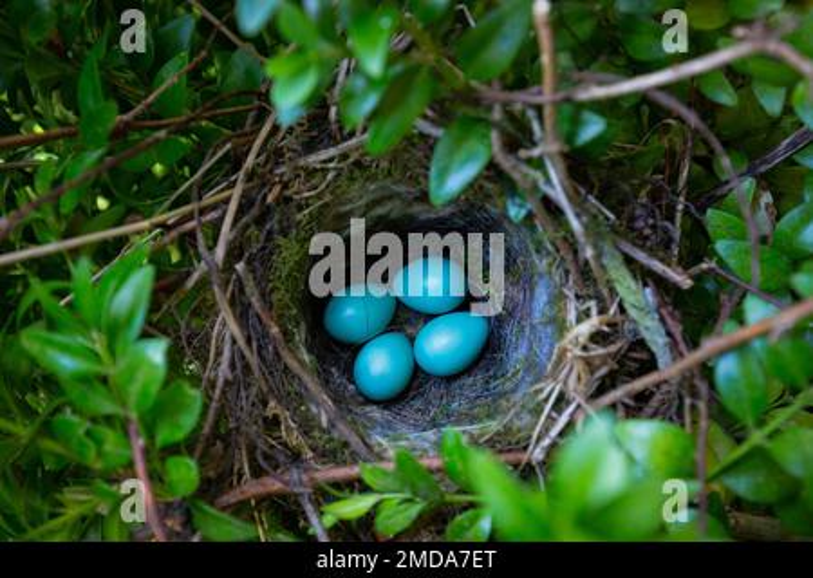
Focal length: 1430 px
The estimate for the length of the green leaf at 459,159 is twenty-eight millimetres.
The breadth of the blue egg at 450,344 is about twenty-three millimetres.
The green leaf at 459,159 is roughly fifteen millimetres across.
The brown stick at 331,479 is at a depth of four hundred fifty-one millimetres.
